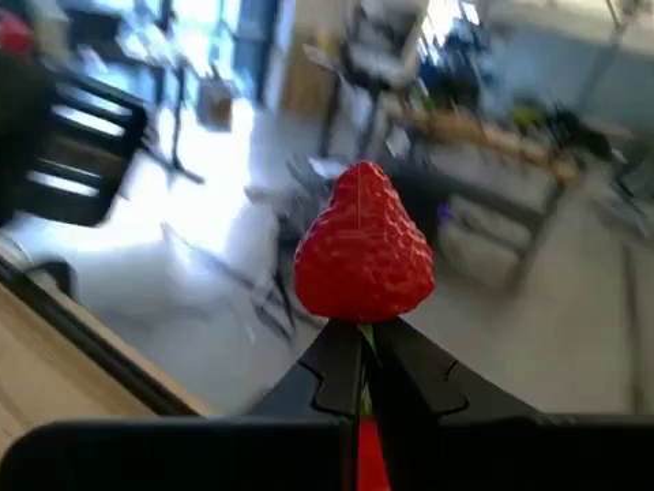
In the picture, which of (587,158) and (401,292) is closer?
(401,292)

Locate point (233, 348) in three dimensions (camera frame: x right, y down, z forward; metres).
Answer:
(-0.380, 0.418, 1.792)

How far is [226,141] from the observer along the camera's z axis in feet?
13.478

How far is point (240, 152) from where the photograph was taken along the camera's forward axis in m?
3.942

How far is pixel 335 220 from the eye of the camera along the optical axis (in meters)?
0.101

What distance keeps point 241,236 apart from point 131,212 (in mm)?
655

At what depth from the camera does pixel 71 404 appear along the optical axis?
18.08 inches

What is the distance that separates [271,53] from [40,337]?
15.420 feet

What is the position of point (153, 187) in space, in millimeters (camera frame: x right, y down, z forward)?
(-1150, -383, 2907)

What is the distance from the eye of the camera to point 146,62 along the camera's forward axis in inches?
98.39

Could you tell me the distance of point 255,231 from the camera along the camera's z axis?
2725mm

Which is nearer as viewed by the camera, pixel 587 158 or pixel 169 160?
pixel 587 158

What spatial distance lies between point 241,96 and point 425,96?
7.664 feet

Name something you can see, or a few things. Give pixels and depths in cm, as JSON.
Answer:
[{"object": "strawberry", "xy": [364, 263], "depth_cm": 9.4}]

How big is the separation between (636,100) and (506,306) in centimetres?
243.9

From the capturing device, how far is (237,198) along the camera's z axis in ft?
10.107

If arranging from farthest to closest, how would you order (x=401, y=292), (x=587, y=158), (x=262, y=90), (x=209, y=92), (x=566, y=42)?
(x=262, y=90), (x=209, y=92), (x=566, y=42), (x=587, y=158), (x=401, y=292)

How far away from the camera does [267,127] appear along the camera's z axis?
15.747ft
